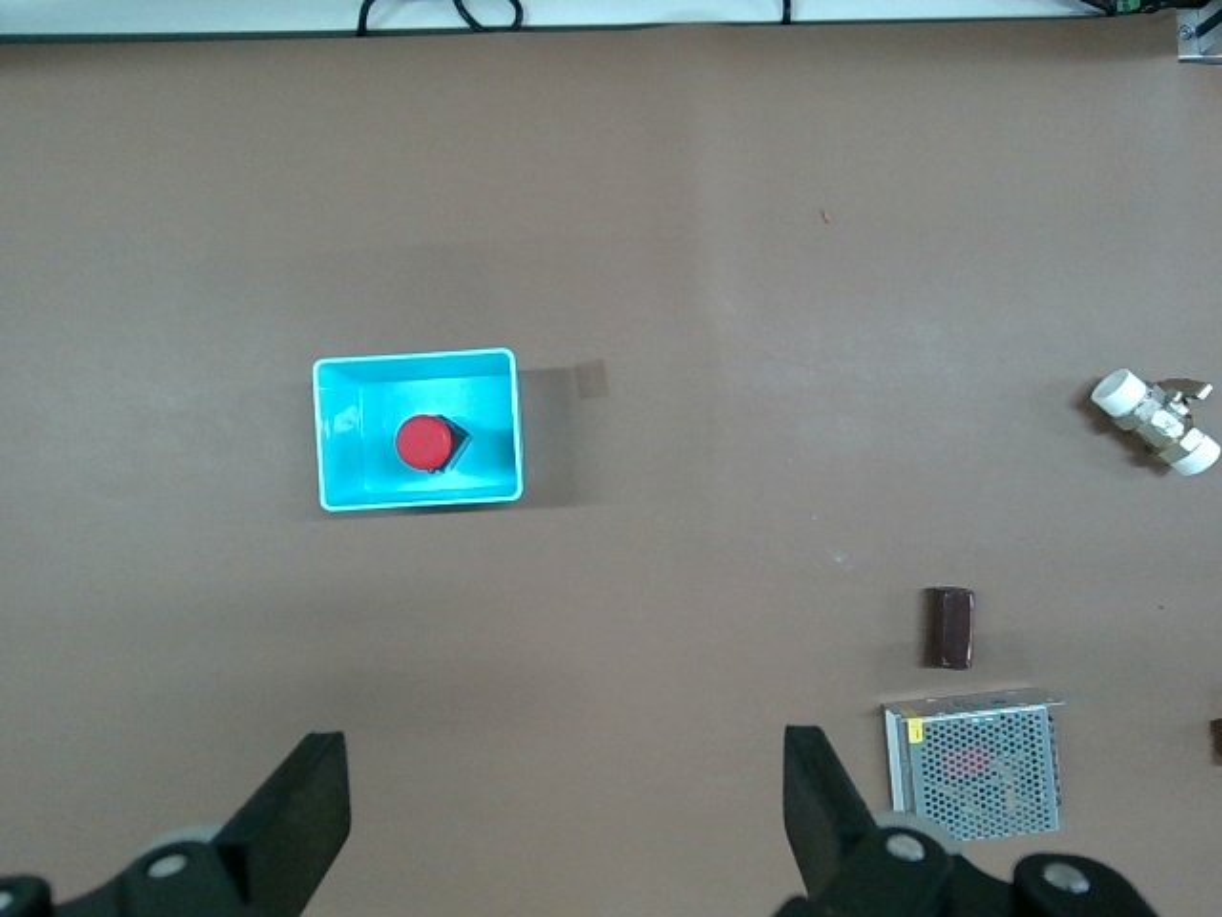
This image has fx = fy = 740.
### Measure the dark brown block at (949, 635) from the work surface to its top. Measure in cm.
about 2.1 cm

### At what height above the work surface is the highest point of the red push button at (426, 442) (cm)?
about 7.7 cm

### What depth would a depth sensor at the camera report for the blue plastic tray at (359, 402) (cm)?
about 59.5 cm

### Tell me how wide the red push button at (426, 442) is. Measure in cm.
about 4.1 cm

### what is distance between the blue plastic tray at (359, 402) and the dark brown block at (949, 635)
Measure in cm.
about 50.5 cm

